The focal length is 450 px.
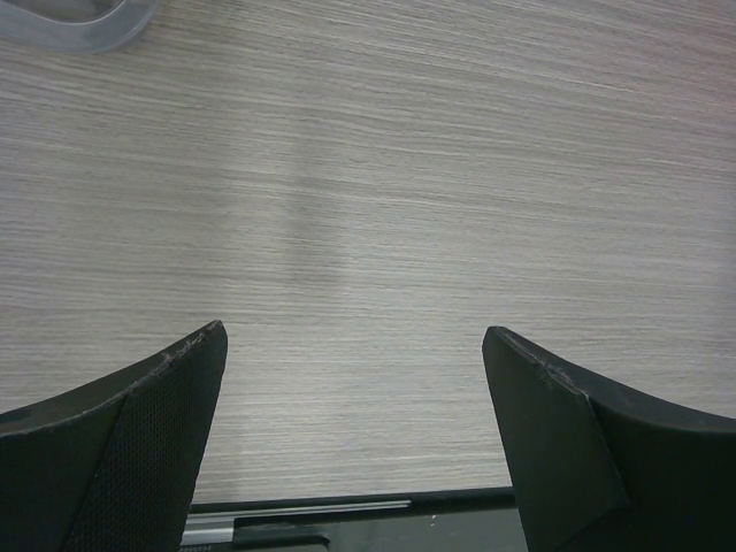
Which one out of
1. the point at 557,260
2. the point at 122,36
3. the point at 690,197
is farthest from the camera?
the point at 690,197

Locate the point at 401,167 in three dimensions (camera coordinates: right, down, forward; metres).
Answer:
(0.023, -0.079, 0.322)

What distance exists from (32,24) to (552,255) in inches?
14.89

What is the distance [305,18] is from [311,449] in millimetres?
297

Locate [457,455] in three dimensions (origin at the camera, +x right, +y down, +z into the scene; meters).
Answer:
(0.070, 0.141, 0.358)

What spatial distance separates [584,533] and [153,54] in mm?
319

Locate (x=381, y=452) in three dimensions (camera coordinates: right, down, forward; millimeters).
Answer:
(9, 132, 342)

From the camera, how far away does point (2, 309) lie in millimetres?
270

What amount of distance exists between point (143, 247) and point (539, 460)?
0.265 metres

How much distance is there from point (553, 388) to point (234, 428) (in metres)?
0.266

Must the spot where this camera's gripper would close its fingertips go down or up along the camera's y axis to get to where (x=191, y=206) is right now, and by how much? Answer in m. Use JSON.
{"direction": "up", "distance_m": 0.065}

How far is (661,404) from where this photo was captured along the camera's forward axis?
0.274 feet

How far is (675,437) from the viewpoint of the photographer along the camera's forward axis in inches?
2.37

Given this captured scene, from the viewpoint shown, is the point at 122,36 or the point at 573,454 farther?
the point at 122,36

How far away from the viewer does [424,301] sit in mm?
337

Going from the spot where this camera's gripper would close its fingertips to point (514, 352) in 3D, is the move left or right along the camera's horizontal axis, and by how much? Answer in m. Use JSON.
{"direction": "right", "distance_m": 0.042}

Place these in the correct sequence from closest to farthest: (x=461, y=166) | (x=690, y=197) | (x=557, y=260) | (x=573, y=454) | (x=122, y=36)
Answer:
1. (x=573, y=454)
2. (x=122, y=36)
3. (x=461, y=166)
4. (x=557, y=260)
5. (x=690, y=197)

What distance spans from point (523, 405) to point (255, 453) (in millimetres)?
253

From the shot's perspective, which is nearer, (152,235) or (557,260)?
(152,235)

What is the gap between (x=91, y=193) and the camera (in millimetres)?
275

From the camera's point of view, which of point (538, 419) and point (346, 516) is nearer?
point (538, 419)

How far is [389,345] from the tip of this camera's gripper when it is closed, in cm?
18.8

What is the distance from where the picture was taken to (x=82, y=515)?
7.1 centimetres

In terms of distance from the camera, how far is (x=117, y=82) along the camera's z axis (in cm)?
27.2

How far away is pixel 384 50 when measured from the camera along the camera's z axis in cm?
31.0

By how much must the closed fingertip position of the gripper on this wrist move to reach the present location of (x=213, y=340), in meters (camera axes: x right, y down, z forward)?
(-0.043, 0.000, -0.016)

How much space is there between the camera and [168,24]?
0.906 ft
